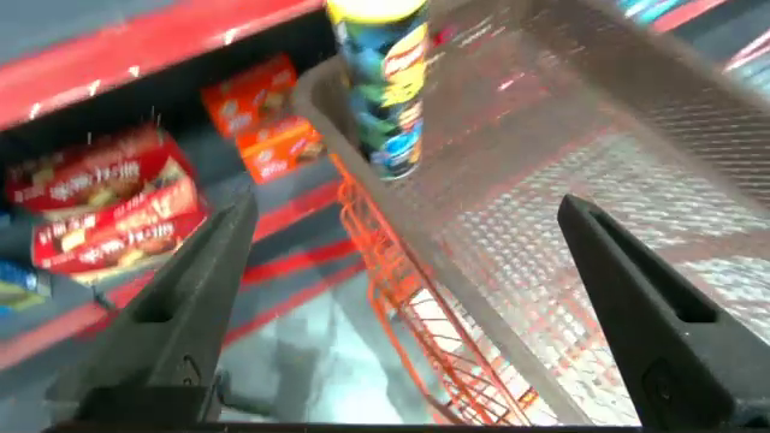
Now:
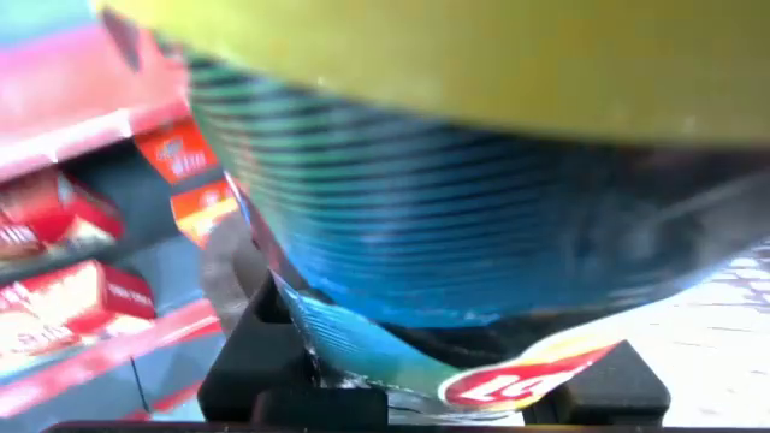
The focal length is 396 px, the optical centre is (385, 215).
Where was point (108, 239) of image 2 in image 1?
[188, 177]
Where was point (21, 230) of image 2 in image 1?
[132, 164]
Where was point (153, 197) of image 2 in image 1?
[215, 149]
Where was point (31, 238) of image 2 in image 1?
[136, 173]
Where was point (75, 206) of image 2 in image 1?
[169, 147]
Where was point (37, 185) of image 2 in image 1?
[141, 136]
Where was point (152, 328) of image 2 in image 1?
hidden
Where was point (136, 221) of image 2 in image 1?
[205, 167]
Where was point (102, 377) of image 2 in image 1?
hidden
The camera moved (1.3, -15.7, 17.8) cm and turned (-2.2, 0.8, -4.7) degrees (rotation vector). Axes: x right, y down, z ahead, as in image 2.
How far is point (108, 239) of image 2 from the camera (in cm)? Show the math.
In image 1: (188, 177)
Lens distortion: small
Corrected for the turn = (188, 177) rotated by (2.2, -0.8, 4.7) degrees = (184, 145)
Parallax in y = 145 − 239 = -94 px
Pixels from centre = 145 − 215 = -70 px
Depth = (focal length × move down − pixels from centre × move ahead) / parallax = (396 × (-15.7) − (-70) × 17.8) / (-94) = (-6217.2 − (-1246)) / (-94) = -4971.2 / (-94) = 52.9 cm
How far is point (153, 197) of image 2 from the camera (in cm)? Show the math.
In image 1: (215, 149)
Lens distortion: small
Corrected for the turn = (215, 149) rotated by (2.2, -0.8, 4.7) degrees = (214, 119)
Parallax in y = 119 − 197 = -78 px
Pixels from centre = 119 − 215 = -96 px
Depth = (focal length × move down − pixels from centre × move ahead) / parallax = (396 × (-15.7) − (-96) × 17.8) / (-78) = (-6217.2 − (-1708.8)) / (-78) = -4508.4 / (-78) = 57.8 cm
